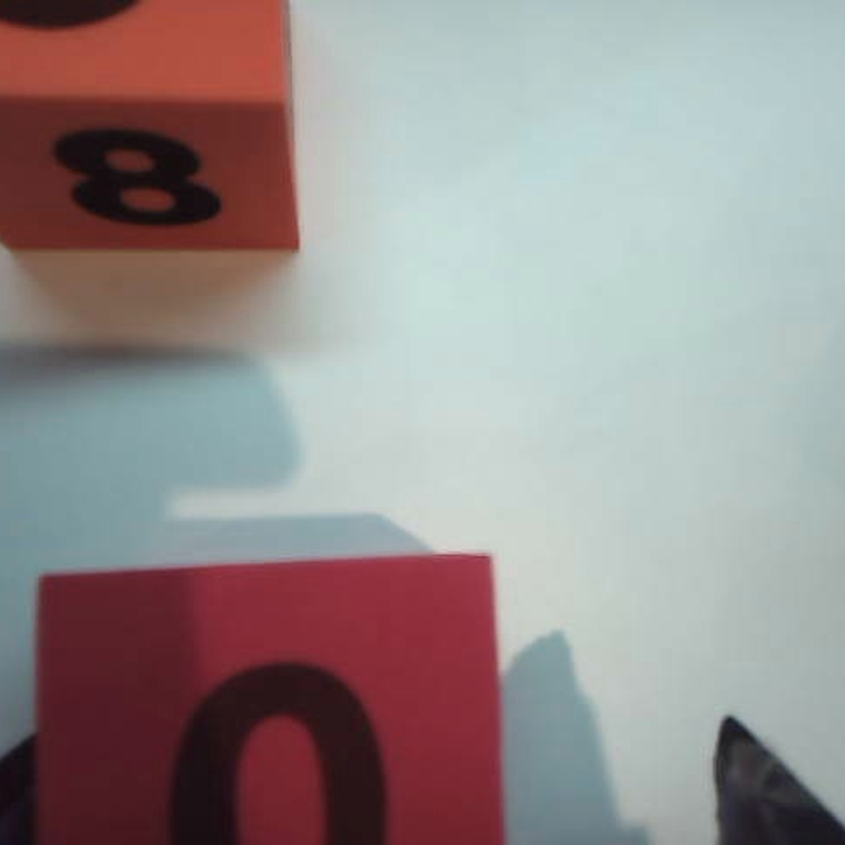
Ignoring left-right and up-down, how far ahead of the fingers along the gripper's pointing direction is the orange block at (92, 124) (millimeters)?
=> 44 millimeters.
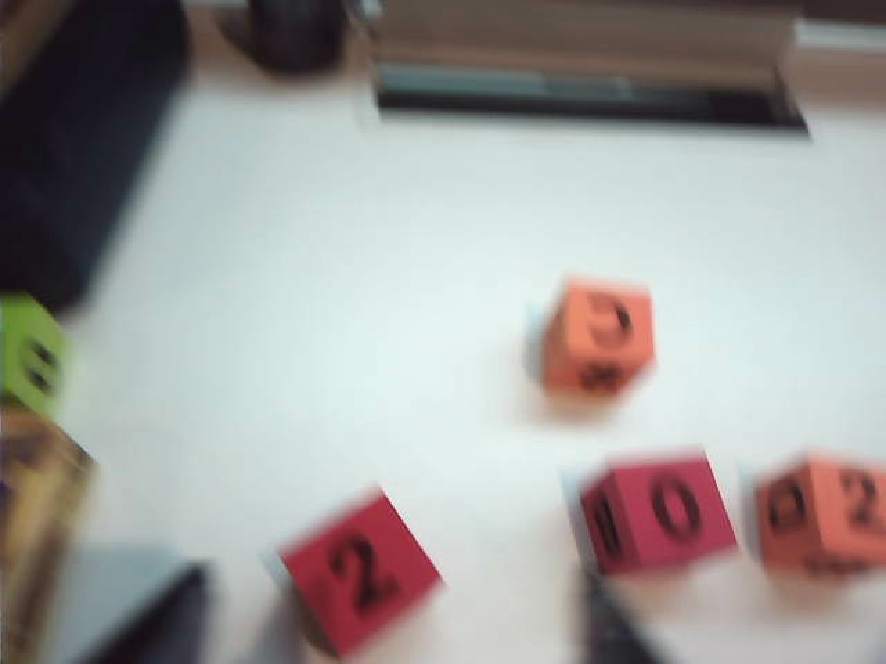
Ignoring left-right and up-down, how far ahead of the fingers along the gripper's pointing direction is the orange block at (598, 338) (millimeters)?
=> 236 millimeters.
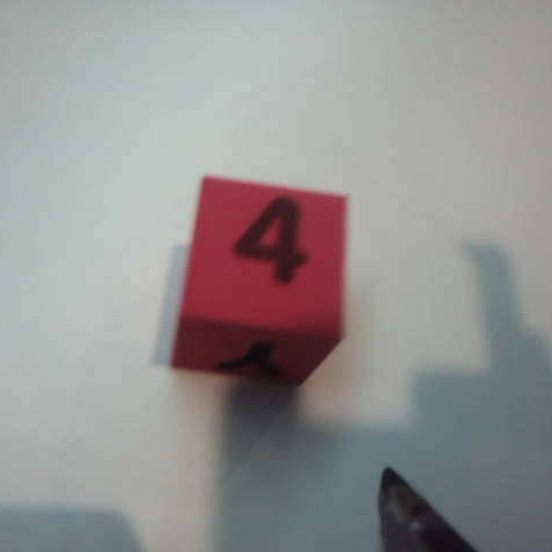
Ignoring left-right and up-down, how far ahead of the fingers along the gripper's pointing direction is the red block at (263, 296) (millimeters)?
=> 70 millimeters.
